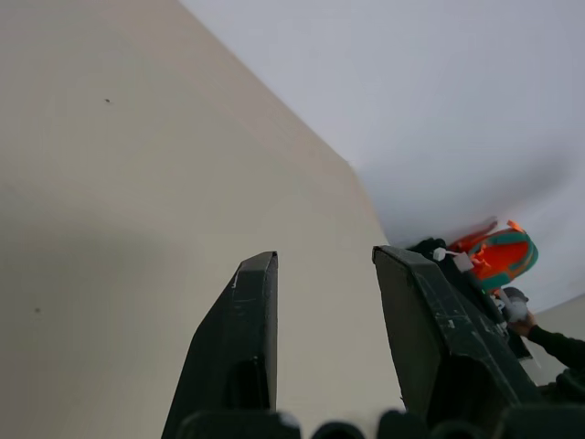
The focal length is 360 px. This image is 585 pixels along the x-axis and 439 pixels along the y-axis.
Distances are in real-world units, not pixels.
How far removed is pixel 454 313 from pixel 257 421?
4.0 centimetres

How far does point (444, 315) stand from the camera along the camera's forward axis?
67 millimetres

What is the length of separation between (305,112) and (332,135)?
9.3 centimetres

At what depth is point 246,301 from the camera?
0.072 m

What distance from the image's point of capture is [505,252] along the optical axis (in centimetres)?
91.5

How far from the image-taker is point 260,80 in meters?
0.587

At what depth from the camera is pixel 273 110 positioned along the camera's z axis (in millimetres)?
562

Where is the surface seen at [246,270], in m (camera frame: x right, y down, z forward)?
(-0.011, 0.010, 0.082)

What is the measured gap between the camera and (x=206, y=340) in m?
0.065

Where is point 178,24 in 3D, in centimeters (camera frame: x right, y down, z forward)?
(-13.5, -23.6, 41.9)

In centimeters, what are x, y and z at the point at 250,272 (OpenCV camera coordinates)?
(-1.0, 1.1, 8.1)

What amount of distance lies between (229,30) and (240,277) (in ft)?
1.714

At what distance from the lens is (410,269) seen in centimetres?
8.0

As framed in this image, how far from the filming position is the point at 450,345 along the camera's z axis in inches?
2.45

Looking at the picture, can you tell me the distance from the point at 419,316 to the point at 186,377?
45 mm

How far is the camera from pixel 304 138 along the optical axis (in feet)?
2.060

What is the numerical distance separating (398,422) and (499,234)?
3.392 feet
